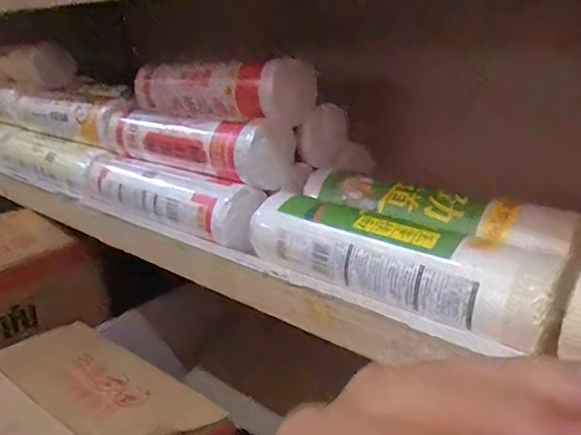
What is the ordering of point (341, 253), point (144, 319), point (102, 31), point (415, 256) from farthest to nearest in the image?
point (102, 31), point (144, 319), point (341, 253), point (415, 256)

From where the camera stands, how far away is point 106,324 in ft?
2.496

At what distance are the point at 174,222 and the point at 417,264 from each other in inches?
10.75

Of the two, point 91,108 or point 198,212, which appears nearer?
point 198,212

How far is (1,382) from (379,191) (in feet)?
1.416

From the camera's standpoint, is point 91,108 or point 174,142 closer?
point 174,142

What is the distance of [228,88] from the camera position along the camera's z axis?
0.503 metres

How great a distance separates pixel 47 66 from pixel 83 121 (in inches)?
15.74

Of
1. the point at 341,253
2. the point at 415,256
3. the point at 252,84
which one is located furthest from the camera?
the point at 252,84

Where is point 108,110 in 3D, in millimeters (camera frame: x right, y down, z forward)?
(-218, -129, 615)

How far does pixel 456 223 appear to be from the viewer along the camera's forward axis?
1.273ft

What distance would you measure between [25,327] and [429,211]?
1.796ft

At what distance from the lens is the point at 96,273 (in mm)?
707

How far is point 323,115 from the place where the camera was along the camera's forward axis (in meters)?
0.522

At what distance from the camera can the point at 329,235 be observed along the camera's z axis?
390 millimetres

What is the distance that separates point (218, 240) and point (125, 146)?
0.199m

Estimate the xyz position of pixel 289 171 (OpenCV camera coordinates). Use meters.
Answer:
(-0.001, -0.047, 0.511)

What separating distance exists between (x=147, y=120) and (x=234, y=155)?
0.573 ft

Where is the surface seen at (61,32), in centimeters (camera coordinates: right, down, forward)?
(-37.2, -30.2, 84.0)

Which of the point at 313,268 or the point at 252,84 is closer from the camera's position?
the point at 313,268

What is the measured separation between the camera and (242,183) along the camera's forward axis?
47.6 cm

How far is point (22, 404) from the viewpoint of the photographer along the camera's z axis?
0.508m

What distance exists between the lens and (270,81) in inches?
18.28
